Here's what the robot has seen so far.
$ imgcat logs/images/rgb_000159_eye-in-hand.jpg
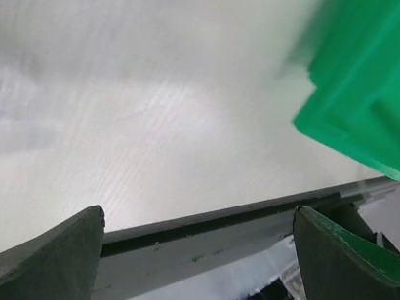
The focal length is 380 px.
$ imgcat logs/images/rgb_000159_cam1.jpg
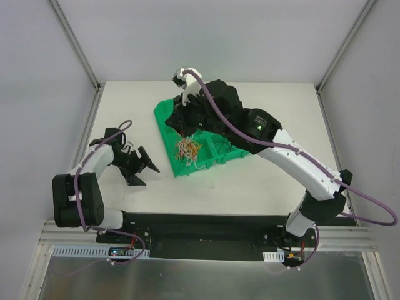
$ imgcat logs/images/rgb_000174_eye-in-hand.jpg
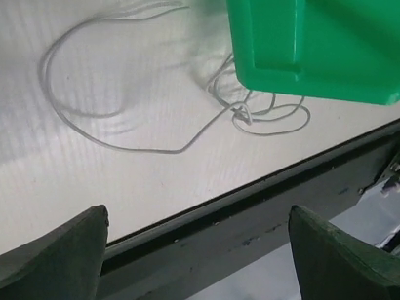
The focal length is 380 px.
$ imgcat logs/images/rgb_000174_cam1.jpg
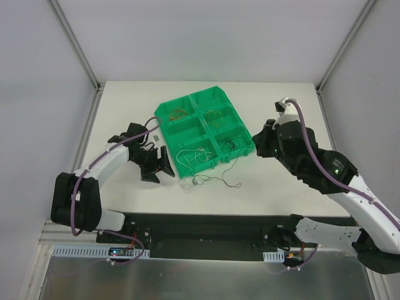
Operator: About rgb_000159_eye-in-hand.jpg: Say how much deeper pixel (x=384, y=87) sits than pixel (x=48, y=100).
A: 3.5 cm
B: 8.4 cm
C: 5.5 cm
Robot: A
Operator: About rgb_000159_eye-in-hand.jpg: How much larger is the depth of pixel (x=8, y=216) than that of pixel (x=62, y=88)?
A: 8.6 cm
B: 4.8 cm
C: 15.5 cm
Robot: B
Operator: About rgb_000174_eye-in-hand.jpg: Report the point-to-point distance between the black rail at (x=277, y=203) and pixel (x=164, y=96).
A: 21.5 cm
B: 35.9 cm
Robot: A
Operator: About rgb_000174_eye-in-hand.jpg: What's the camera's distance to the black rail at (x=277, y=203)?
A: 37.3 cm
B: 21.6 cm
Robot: A
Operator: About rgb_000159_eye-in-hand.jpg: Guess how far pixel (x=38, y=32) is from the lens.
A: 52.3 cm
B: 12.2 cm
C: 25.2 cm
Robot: B
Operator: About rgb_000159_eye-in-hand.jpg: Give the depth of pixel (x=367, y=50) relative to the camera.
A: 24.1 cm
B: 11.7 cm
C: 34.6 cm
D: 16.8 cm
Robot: D
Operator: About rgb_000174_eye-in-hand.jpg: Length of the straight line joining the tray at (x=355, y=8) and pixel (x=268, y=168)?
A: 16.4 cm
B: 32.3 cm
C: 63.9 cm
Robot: A
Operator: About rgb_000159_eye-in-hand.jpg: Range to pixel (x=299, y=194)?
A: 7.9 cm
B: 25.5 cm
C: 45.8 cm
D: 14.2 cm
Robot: C
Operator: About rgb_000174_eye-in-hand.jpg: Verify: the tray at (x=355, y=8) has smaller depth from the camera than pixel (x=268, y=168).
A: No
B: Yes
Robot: B
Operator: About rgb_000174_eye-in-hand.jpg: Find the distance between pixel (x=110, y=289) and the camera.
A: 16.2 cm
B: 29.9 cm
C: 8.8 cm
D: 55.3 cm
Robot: B
